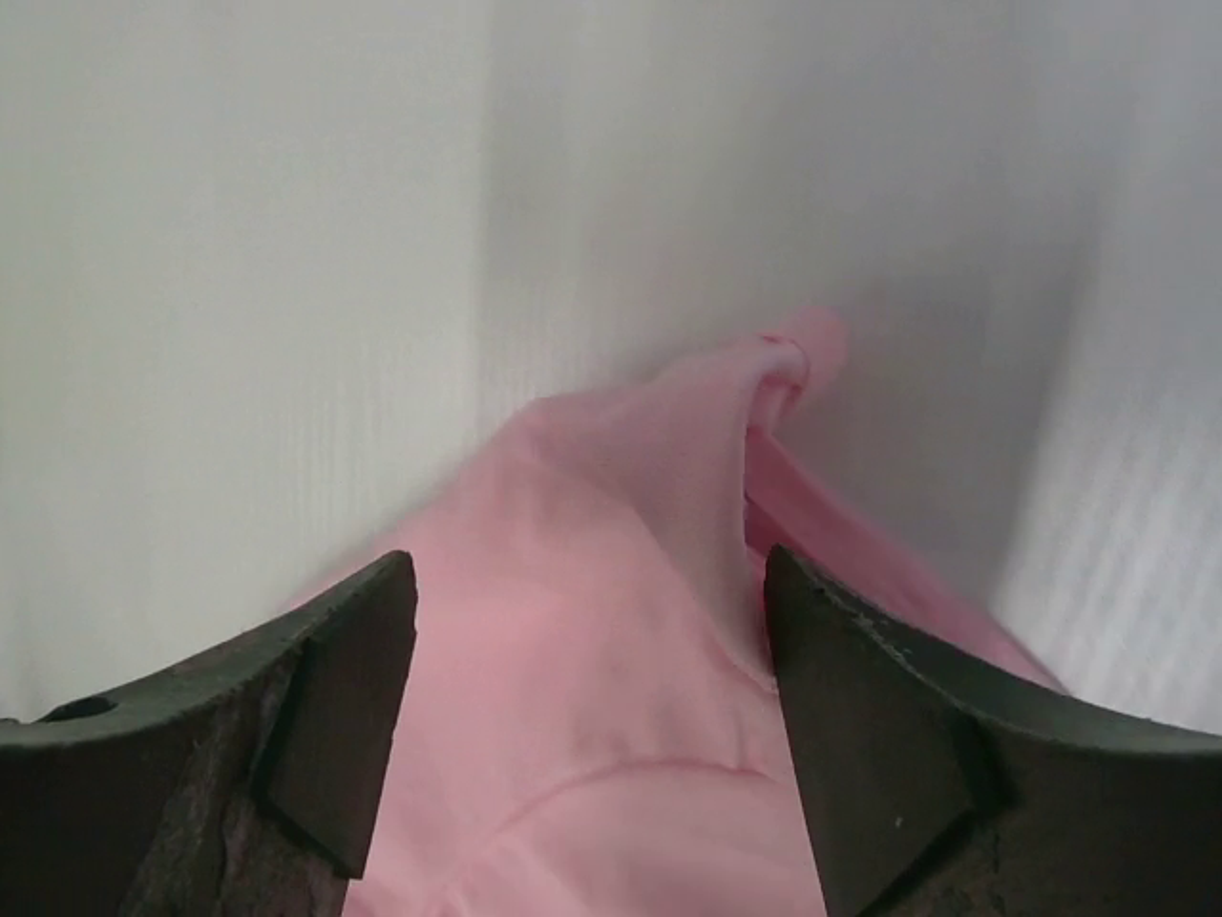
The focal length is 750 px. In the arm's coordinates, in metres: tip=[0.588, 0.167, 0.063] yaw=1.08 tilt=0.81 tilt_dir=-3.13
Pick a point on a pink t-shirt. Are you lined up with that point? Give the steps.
Pink t-shirt: at (592, 755)
Going straight down, the gripper lands at: (637, 539)
Offset right in the image: about -0.014 m
Offset up in the image: about -0.059 m
Image right, in the arm's axes = (cos(yaw), sin(yaw)) = (cos(1.08), sin(1.08)) = (0.471, 0.882)
Image up, in the arm's axes = (-sin(yaw), cos(yaw)) = (-0.882, 0.471)
Move = offset right * image right + offset up * image up = -0.014 * (0.471, 0.882) + (-0.059) * (-0.882, 0.471) = (0.045, -0.040) m
New position = tip + move = (0.588, 0.167) + (0.045, -0.040) = (0.633, 0.127) m
Length of the move = sqrt(0.045^2 + (-0.040)^2) = 0.060 m
Lined up (within 0.02 m)? 0.060 >= 0.02, so no
